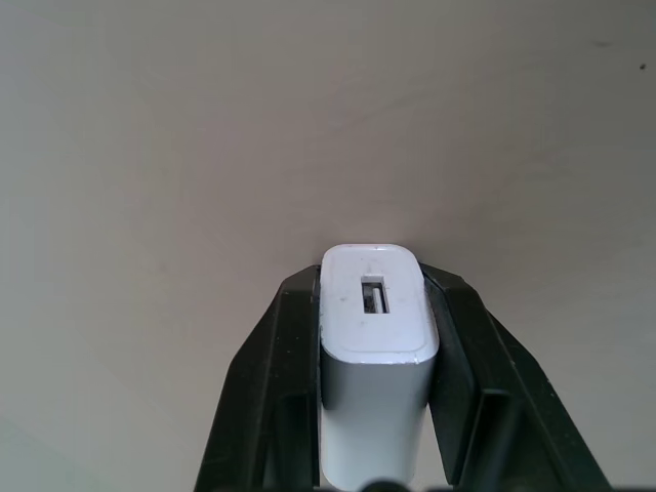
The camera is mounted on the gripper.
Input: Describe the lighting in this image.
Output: The lighting is dim and soft, with a gentle shadow on the surface.
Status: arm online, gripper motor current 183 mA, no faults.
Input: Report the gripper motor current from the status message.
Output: 183 mA
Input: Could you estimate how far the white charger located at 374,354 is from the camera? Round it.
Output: 7 cm.
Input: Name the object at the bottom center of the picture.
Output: It looks like a white USB charger with a single port on its end.
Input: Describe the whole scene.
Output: Two black gripper fingers hold a white, rounded block with a small rectangular slot in its end. Behind it is a plain, dull grayish-beige surface with a few small dark marks near the upper right.
